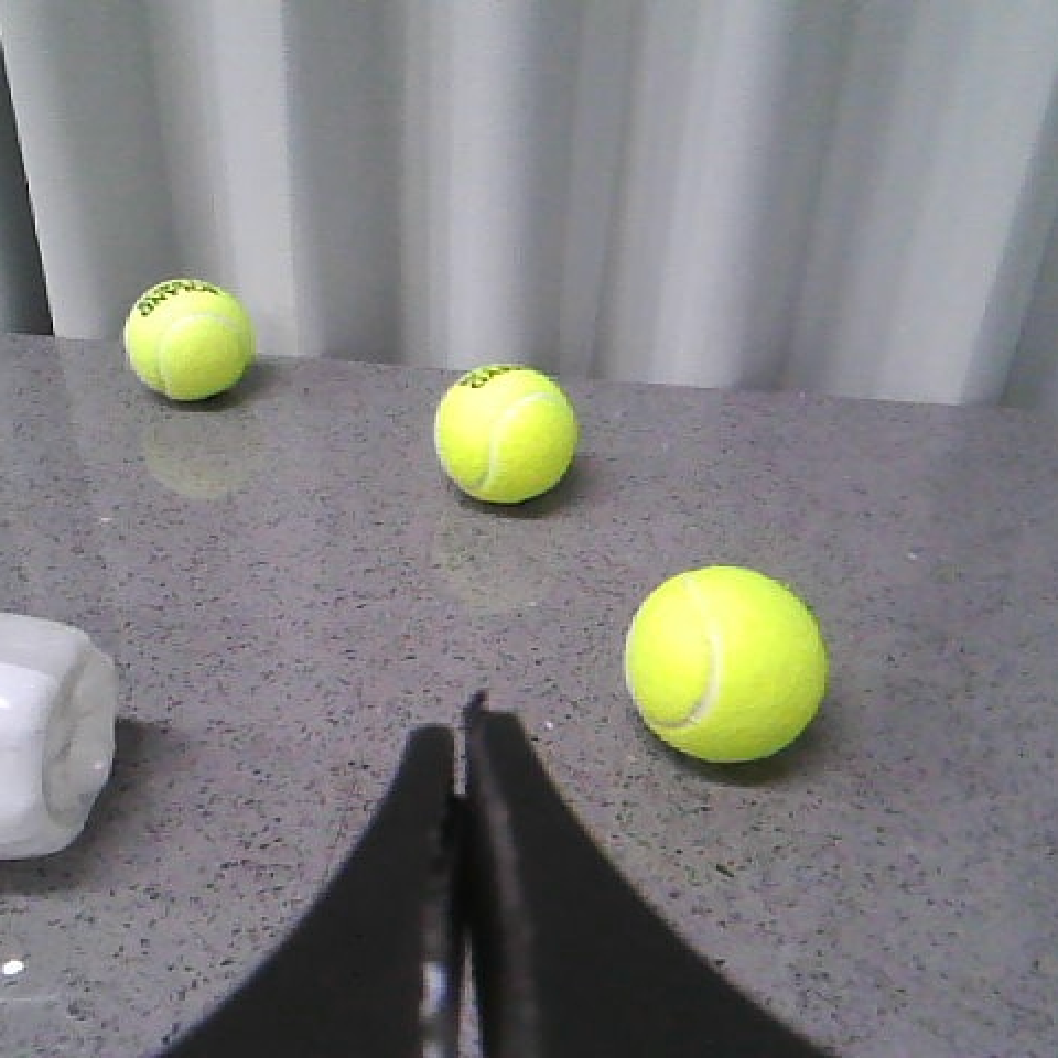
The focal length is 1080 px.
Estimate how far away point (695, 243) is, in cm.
62.2
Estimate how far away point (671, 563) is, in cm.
48.7
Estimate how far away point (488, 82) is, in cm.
58.3
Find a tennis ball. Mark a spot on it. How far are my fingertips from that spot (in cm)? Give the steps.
Where the fingertips would meet: pixel (475, 801), depth: about 11.7 cm
Tennis ball: pixel (726, 651), depth: about 35.3 cm
Forward = object depth - fingertip depth = 35.3 - 11.7 = 23.6 cm
Right of the fingertips: about 8.7 cm
Down from the fingertips: about 1.6 cm
Total distance = sqrt(forward^2 + right^2 + down^2) = sqrt(23.6^2 + 8.7^2 + 1.6^2) = 25.2 cm
